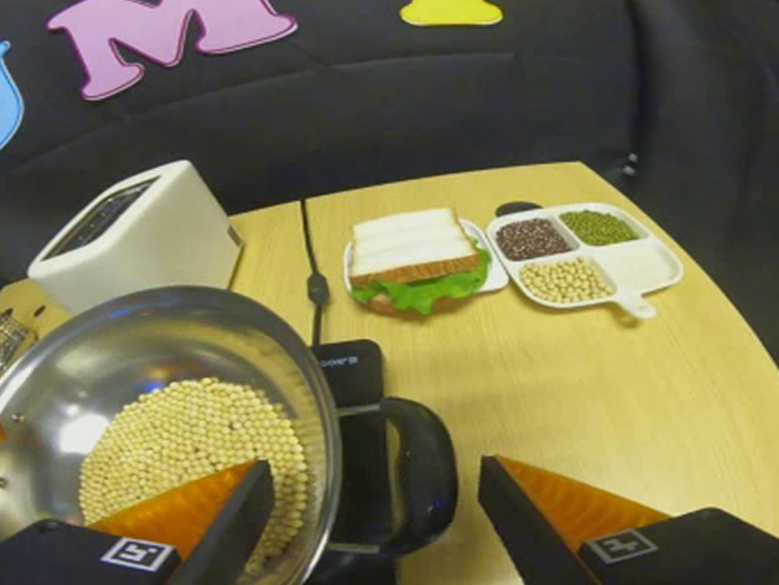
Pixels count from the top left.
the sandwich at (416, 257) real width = 0.099 m
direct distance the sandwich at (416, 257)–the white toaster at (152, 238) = 0.208 m
